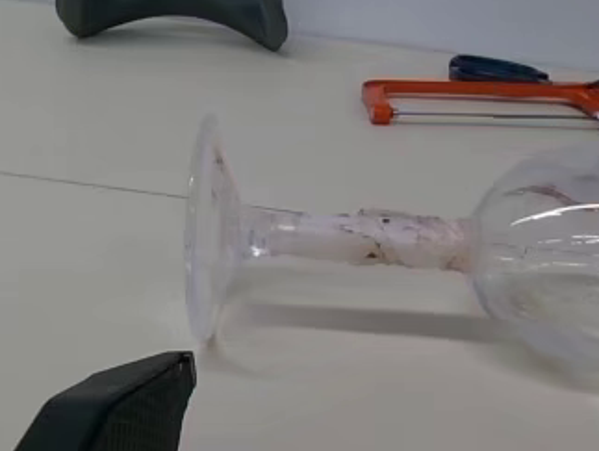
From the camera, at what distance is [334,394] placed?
21.2 cm

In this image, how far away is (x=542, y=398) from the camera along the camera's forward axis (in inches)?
8.40

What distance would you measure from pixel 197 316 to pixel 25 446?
0.527ft

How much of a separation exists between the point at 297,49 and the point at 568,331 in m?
0.459

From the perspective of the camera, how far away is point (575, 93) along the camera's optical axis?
0.522m

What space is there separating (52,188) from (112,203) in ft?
0.104

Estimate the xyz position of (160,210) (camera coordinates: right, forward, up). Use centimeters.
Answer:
(-5.8, 32.0, 0.5)

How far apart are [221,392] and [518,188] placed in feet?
0.363

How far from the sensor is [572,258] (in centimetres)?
20.6

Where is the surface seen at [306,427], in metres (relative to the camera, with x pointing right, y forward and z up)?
(0.002, 0.197, -0.056)

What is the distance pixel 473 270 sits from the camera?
0.718 feet

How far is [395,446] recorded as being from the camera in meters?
0.192

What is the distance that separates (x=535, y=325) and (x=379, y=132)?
9.70 inches

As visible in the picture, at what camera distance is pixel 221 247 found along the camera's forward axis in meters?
0.215

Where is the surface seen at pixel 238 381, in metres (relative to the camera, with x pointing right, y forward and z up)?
(-0.018, 0.215, -0.046)

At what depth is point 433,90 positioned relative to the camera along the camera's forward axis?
51.0 centimetres

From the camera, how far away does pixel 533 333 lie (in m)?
0.213
